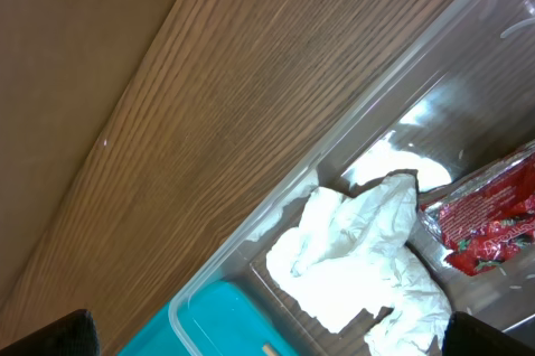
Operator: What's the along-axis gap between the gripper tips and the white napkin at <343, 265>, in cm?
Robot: 14.5 cm
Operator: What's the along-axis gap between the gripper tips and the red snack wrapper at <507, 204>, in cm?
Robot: 12.0 cm
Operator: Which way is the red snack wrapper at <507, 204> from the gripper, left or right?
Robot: right
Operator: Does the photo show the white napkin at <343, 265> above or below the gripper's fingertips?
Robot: above
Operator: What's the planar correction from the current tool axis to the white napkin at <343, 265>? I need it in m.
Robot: right by 0.052 m; down by 0.081 m
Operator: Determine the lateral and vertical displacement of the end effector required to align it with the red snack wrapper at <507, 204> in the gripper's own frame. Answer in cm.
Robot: right by 14.0 cm; down by 2.0 cm
